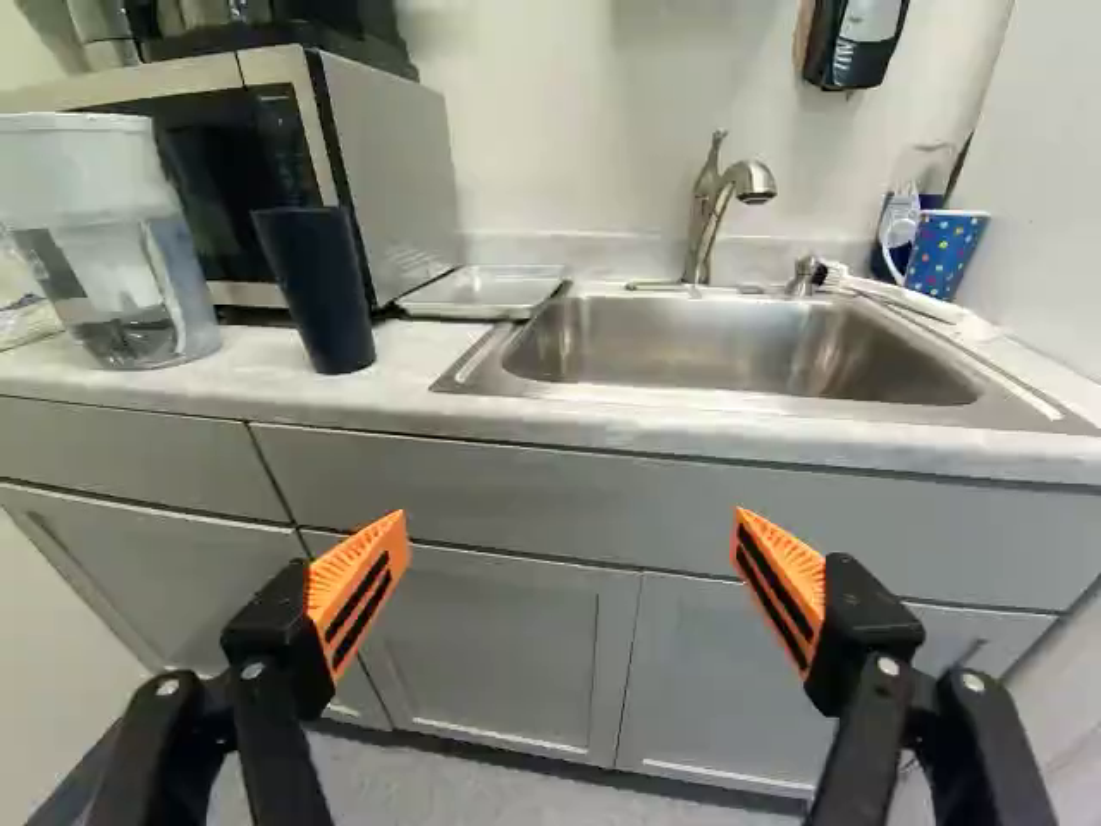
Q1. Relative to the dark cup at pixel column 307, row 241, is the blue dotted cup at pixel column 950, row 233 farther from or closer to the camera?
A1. farther

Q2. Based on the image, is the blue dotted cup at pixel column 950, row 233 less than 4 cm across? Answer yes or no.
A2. no

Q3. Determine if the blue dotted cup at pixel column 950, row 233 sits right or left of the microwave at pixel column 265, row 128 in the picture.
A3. right

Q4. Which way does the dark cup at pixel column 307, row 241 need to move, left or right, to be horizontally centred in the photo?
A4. right

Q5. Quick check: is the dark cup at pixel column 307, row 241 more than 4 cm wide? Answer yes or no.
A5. yes

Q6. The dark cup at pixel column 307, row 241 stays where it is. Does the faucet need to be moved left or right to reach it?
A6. left

